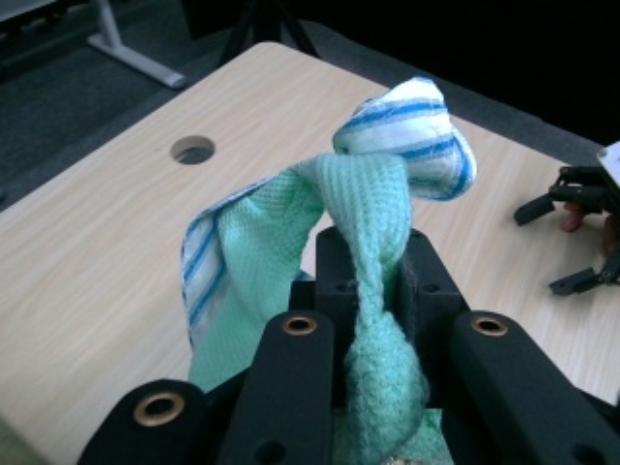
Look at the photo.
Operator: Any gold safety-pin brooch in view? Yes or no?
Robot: no
